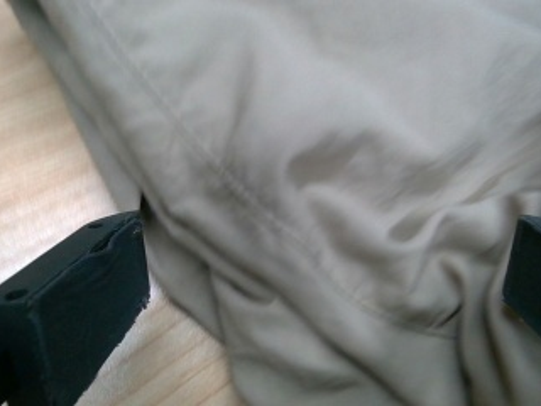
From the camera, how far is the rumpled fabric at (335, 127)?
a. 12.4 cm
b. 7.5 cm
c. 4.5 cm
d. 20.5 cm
a
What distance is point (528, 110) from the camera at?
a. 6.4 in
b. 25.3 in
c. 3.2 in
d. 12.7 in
a
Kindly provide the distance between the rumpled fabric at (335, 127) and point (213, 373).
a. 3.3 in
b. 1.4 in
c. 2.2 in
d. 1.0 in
a
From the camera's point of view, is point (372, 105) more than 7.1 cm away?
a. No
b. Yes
b
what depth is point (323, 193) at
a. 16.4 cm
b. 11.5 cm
b
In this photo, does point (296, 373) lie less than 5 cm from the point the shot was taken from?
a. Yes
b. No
b
